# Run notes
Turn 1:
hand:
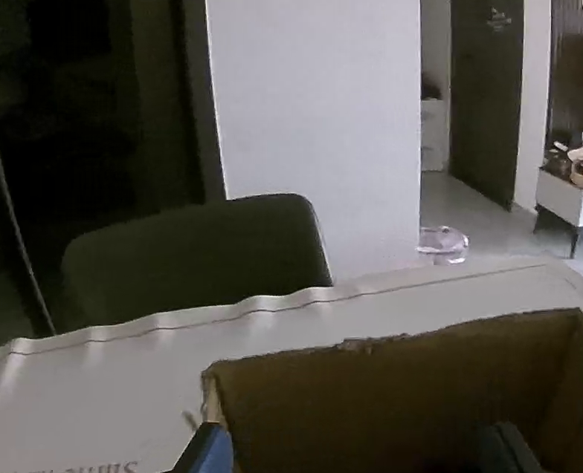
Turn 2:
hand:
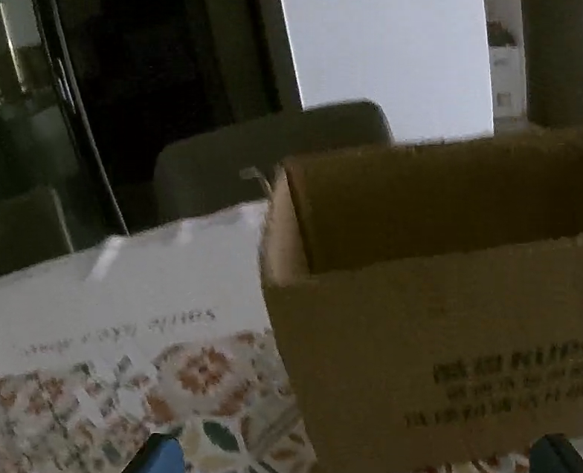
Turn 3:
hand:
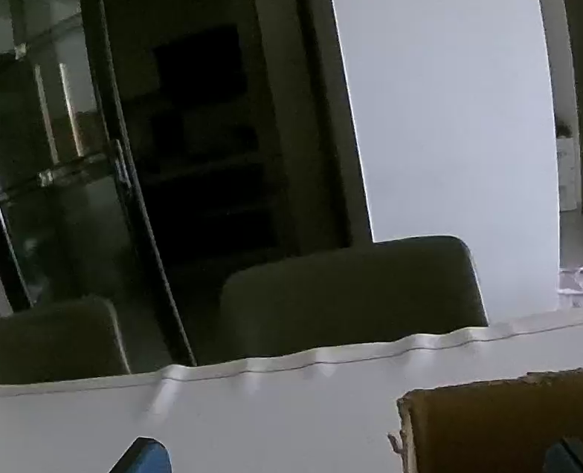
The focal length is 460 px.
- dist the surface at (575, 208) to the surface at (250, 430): 3.5 m
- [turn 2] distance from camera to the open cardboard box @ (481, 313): 0.2 m
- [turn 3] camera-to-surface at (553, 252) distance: 1.3 m
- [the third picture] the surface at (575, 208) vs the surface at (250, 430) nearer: the surface at (250, 430)
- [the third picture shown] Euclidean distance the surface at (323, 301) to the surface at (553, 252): 1.0 m
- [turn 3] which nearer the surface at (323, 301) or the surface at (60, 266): the surface at (323, 301)
